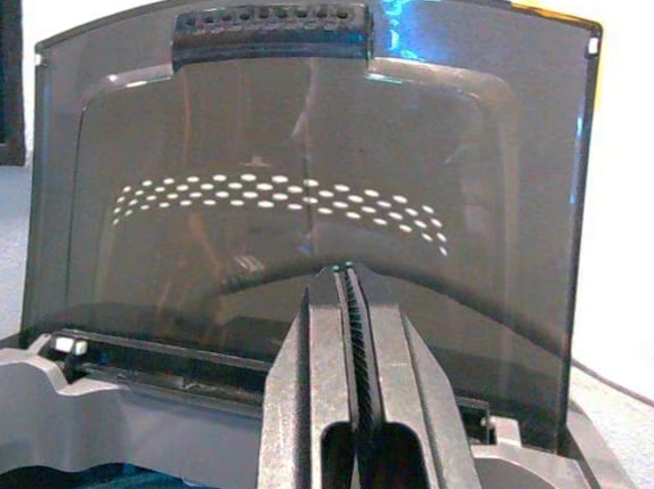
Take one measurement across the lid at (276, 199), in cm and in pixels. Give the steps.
Actual size ~ 43.0 cm
Edge pixels: (35, 177), (578, 227)
Size in pixels = sqrt((578 - 35)**2 + (227 - 177)**2) = 545 px
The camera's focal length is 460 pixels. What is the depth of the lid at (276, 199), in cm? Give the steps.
Depth = focal length * actual size / size in pixels = 460 * 43.0 / 545 = 36.3 cm
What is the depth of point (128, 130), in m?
0.383
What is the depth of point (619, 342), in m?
0.426
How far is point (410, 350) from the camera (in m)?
0.079
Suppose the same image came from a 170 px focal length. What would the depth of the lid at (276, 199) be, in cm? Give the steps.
Depth = focal length * actual size / size in pixels = 170 * 43.0 / 545 = 13.4 cm
